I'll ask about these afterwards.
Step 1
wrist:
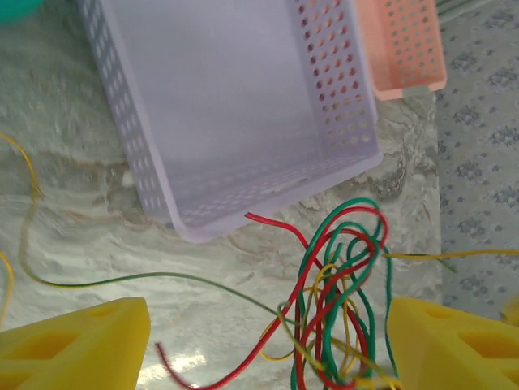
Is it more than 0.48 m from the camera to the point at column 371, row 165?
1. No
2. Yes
1
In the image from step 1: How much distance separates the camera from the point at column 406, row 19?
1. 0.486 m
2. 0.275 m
1
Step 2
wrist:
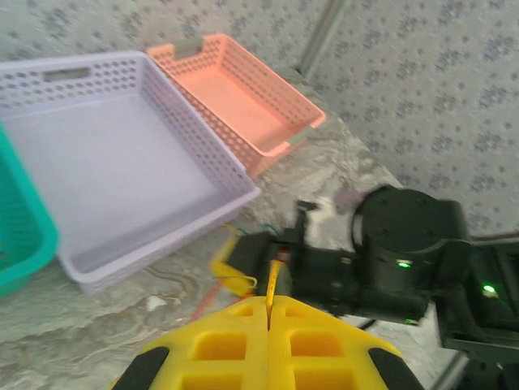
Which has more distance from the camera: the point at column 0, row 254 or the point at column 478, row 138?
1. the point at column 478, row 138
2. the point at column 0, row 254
1
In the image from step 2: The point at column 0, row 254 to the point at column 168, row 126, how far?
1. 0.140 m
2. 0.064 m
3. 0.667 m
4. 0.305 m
4
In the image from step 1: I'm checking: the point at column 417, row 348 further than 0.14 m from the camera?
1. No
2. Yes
1
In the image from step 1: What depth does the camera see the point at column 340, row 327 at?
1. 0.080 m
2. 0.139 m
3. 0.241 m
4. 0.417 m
4
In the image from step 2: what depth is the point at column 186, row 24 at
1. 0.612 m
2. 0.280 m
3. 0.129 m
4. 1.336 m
1
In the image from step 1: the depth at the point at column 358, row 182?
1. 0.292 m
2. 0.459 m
2
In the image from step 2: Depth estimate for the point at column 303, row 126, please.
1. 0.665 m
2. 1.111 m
1
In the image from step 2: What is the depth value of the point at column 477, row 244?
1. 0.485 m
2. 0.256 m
2
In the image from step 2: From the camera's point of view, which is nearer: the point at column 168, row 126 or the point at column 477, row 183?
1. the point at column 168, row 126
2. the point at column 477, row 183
1
